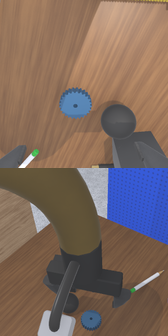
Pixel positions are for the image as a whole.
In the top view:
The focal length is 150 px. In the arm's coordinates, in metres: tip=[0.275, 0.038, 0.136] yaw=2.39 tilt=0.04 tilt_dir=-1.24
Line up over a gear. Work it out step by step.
Gear: at (77, 99)
Going straight down, the gripper lands at: (80, 105)
Gap right in the image ≈ -0.003 m
Gap up in the image ≈ 0.009 m
Image right, in the arm's axes = (cos(yaw), sin(yaw)) = (cos(2.39), sin(2.39)) = (-0.731, 0.683)
Image up, in the arm's axes = (-sin(yaw), cos(yaw)) = (-0.683, -0.731)
Move = gap right · image right + gap up · image up = -0.003 · (-0.731, 0.683) + 0.009 · (-0.683, -0.731) = (-0.004, -0.009) m
Goal = tip + move = (0.275, 0.038) + (-0.004, -0.009) = (0.271, 0.029) m
Distance to move = √((-0.004)² + (-0.009)²) = 0.010 m
Lined up already (within 0.02 m)? 0.010 < 0.02, so yes
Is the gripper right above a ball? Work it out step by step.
Ball: at (118, 121)
Going straight down, the gripper lands at: (80, 105)
Gap right in the image ≈ 0.043 m
Gap up in the image ≈ -0.005 m
Image right, in the arm's axes = (cos(yaw), sin(yaw)) = (cos(2.39), sin(2.39)) = (-0.731, 0.683)
Image up, in the arm's axes = (-sin(yaw), cos(yaw)) = (-0.683, -0.731)
Move = gap right · image right + gap up · image up = 0.043 · (-0.731, 0.683) + (-0.005) · (-0.683, -0.731) = (-0.028, 0.033) m
Goal = tip + move = (0.275, 0.038) + (-0.028, 0.033) = (0.247, 0.071) m
Distance to move = √((-0.028)² + 0.033²) = 0.043 m
Lined up (within 0.02 m)? 0.043 ≥ 0.02, so no
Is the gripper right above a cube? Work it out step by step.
Cube: at (132, 165)
Going straight down, the gripper lands at: (80, 105)
Gap right in the image ≈ 0.061 m
Gap up in the image ≈ -0.058 m
Image right, in the arm's axes = (cos(yaw), sin(yaw)) = (cos(2.39), sin(2.39)) = (-0.731, 0.683)
Image up, in the arm's axes = (-sin(yaw), cos(yaw)) = (-0.683, -0.731)
Move = gap right · image right + gap up · image up = 0.061 · (-0.731, 0.683) + (-0.058) · (-0.683, -0.731) = (-0.005, 0.084) m
Goal = tip + move = (0.275, 0.038) + (-0.005, 0.084) = (0.270, 0.122) m
Distance to move = √((-0.005)² + 0.084²) = 0.084 m
Lined up (within 0.02 m)? 0.084 ≥ 0.02, so no
